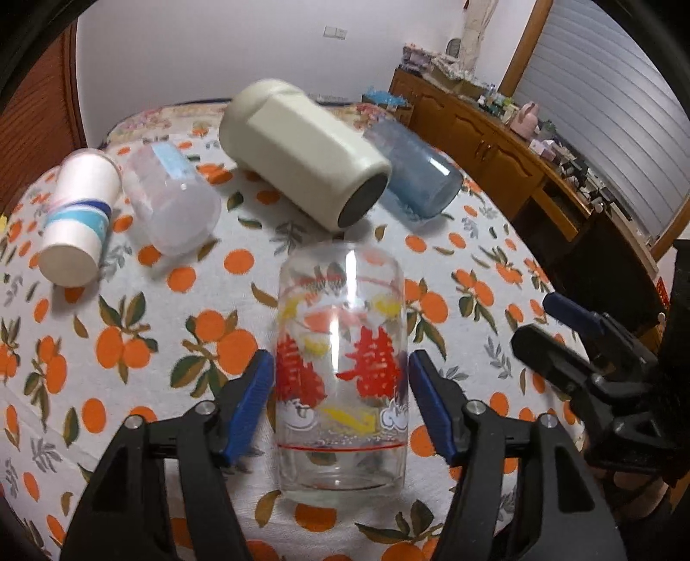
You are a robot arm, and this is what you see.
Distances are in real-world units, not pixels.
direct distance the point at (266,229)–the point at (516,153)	54 in
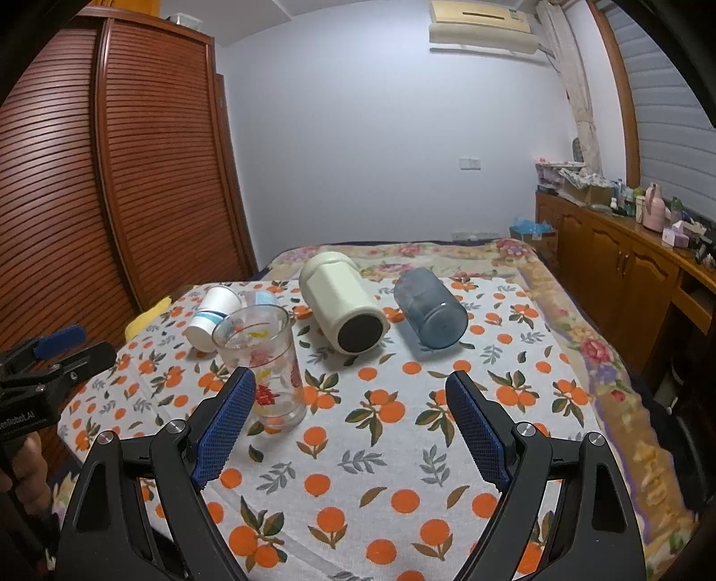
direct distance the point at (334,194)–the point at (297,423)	84 in
